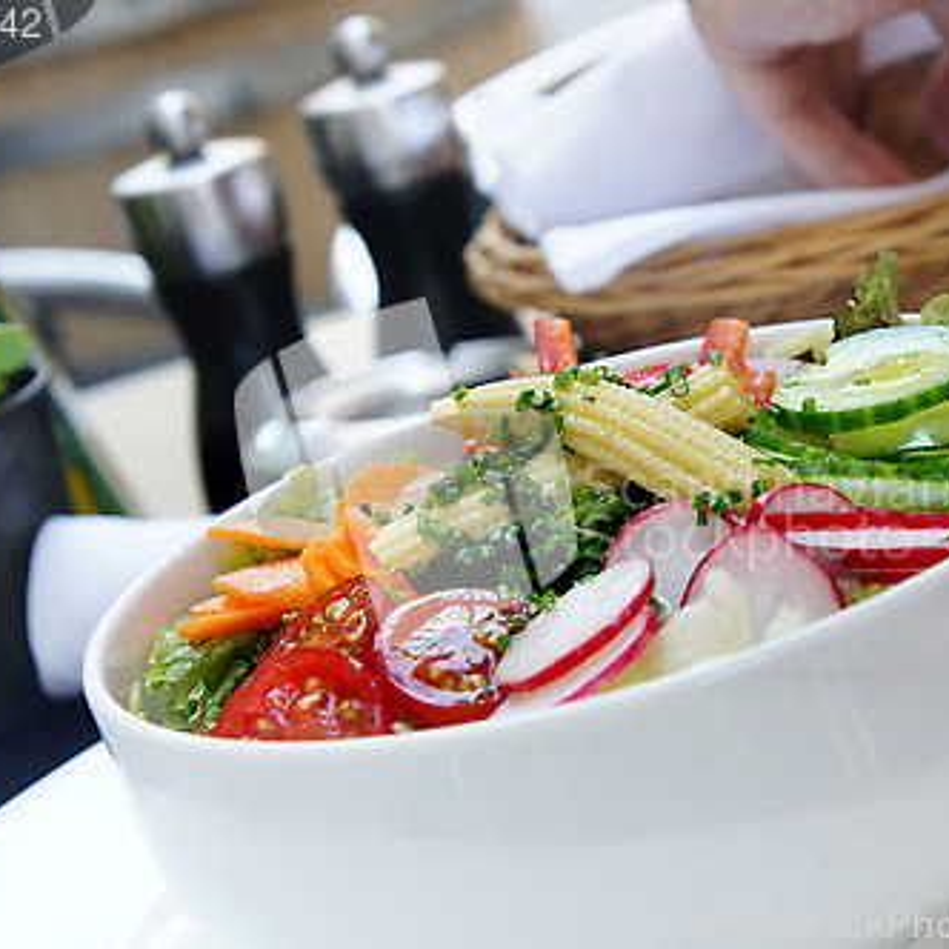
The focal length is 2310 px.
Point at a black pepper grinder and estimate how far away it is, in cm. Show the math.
Position in the image: (212, 267)
Opposite edges: (187, 92), (244, 495)
Span in the image = sqrt((244 - 187)^2 + (495 - 92)^2) = 407 px
True span ≈ 14.4 cm
Depth = focal length * true span / span in the image = 2310 * 14.4 / 407 = 81.7 cm
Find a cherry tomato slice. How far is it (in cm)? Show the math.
Position in the image: (307, 698)
Opposite edges: (221, 710), (384, 696)
Span in the image = sqrt((384 - 221)^2 + (710 - 696)^2) = 164 px
True span ≈ 3.0 cm
Depth = focal length * true span / span in the image = 2310 * 3.0 / 164 = 42.3 cm
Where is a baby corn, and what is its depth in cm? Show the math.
Position in the image: (621, 433)
Opposite edges: (438, 401), (784, 475)
Span in the image = sqrt((784 - 438)^2 + (475 - 401)^2) = 354 px
True span ≈ 6.9 cm
Depth = focal length * true span / span in the image = 2310 * 6.9 / 354 = 45.0 cm
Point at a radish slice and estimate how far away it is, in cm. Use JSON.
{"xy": [870, 541], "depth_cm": 40.6}
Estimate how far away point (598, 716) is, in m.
0.374
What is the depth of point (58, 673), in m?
0.622
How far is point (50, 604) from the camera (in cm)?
62.2
